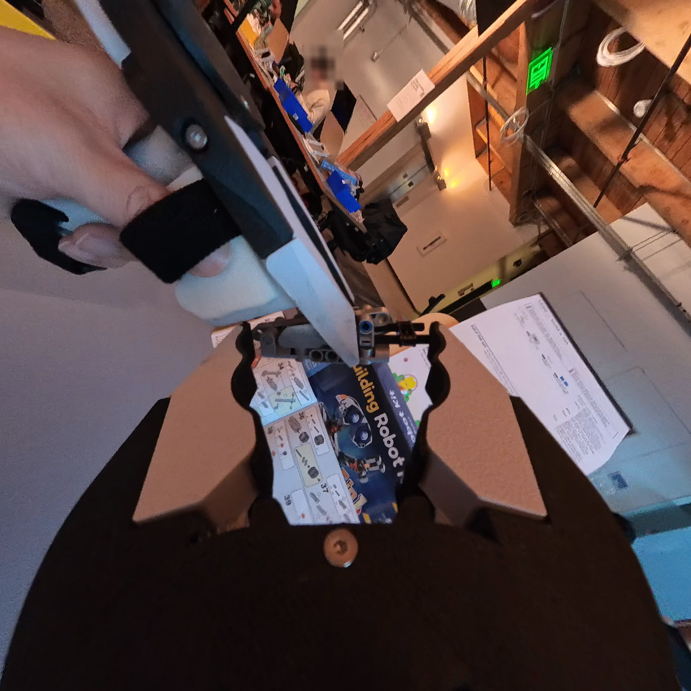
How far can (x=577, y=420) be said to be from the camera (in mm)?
447

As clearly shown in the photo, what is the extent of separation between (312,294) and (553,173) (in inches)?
198.42

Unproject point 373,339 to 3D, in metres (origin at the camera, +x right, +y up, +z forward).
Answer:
(0.013, 0.003, 0.136)

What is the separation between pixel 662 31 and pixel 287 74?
307.9cm

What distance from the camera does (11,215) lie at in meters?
0.118

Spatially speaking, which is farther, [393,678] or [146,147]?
[146,147]

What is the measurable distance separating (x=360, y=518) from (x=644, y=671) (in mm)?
383

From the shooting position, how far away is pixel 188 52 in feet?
0.275

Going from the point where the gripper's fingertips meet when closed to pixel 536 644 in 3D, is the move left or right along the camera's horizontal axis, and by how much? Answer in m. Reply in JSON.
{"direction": "right", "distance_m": 0.028}

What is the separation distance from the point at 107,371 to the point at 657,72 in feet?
14.766

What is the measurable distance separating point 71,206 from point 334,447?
370 mm

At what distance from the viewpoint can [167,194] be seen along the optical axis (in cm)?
9.9

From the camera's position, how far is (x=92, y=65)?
0.098m

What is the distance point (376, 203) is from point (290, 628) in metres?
3.636

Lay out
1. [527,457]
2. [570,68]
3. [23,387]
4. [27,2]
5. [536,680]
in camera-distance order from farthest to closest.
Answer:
1. [570,68]
2. [27,2]
3. [23,387]
4. [527,457]
5. [536,680]

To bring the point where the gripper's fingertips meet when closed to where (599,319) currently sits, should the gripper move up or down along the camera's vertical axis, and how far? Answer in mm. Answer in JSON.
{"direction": "up", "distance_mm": 317}

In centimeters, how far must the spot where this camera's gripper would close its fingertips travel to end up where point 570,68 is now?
516.1

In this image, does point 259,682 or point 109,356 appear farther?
point 109,356

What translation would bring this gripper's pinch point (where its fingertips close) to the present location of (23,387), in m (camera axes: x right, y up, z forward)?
(-0.300, -0.052, 0.119)

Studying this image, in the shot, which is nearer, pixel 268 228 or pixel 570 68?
pixel 268 228

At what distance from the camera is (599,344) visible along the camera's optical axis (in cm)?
365.6

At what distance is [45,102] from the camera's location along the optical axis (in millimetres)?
88

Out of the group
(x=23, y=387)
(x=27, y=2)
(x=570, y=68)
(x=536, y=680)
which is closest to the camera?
(x=536, y=680)

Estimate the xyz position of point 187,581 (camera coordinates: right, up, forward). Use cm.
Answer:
(-2.5, -3.8, 4.6)

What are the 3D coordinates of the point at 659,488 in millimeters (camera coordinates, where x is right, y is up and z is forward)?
(3602, -1643, 3322)

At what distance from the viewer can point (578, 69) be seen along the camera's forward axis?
10.938 feet

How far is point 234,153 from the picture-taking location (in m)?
0.082
